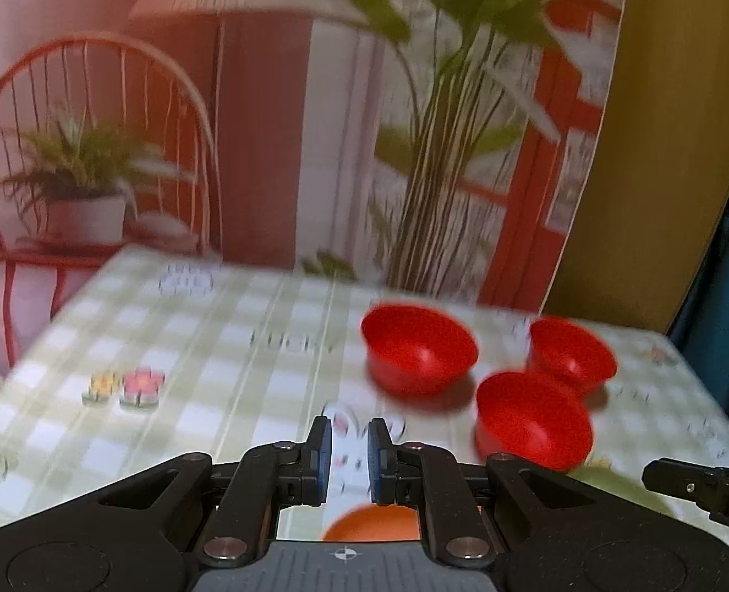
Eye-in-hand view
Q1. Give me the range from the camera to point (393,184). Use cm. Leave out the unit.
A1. 53.1

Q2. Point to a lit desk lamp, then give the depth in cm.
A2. Not in frame.

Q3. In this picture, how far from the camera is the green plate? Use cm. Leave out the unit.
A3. 29.3

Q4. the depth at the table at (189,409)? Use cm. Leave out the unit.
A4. 32.6

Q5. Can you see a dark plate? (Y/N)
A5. N.

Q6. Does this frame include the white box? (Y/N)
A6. N.

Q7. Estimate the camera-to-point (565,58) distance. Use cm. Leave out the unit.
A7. 41.8

